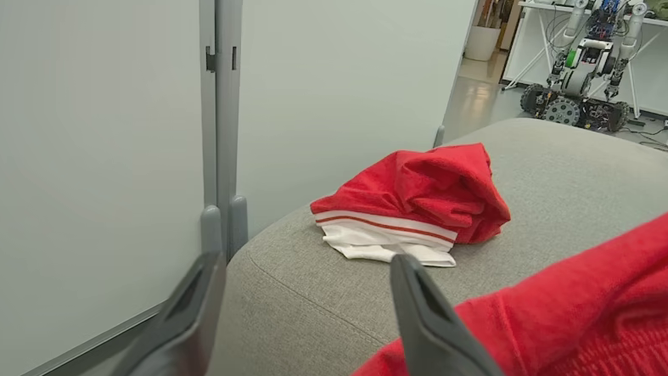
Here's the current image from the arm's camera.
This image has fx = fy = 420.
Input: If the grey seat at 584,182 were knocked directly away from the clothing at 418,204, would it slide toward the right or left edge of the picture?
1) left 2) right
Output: 2
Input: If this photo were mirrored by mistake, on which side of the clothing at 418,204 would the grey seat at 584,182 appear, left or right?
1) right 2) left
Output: 2
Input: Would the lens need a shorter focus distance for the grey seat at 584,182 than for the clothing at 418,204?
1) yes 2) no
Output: 2
